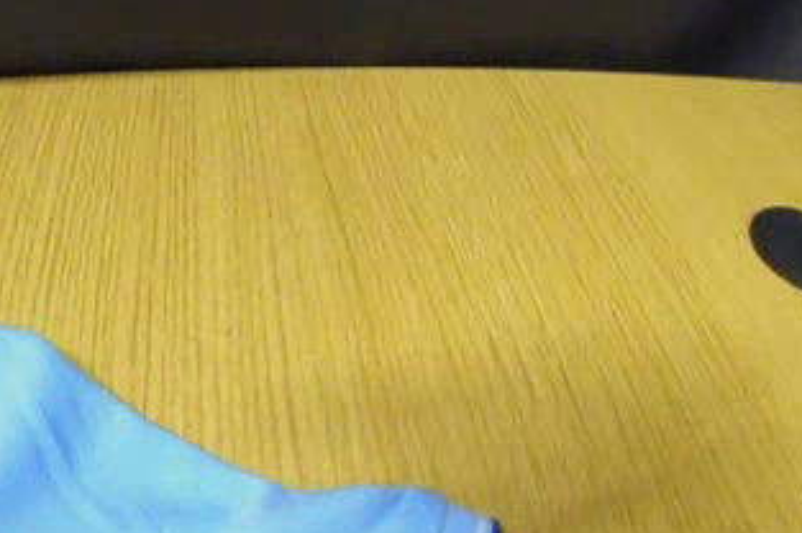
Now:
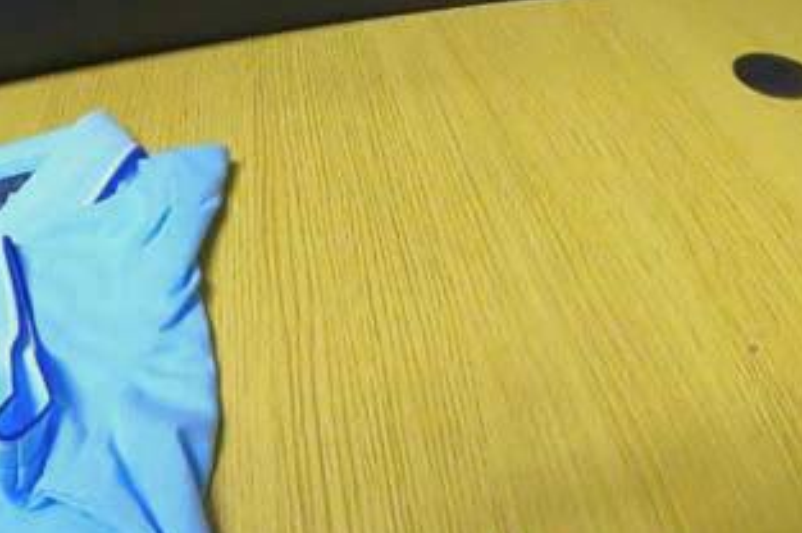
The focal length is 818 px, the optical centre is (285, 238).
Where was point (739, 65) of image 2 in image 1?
[757, 224]
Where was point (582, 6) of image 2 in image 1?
[519, 90]
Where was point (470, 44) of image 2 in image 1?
[330, 134]
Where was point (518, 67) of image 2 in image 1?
[402, 189]
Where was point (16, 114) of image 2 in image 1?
out of view
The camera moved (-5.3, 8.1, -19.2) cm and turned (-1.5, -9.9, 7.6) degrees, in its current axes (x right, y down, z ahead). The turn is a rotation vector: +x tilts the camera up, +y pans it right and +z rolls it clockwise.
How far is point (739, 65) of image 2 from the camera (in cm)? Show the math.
In image 1: (757, 224)
Lens distortion: too large to triangulate
Depth: about 44.0 cm
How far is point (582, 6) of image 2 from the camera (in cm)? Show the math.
In image 1: (519, 90)
Lens distortion: too large to triangulate
Depth: about 52.4 cm
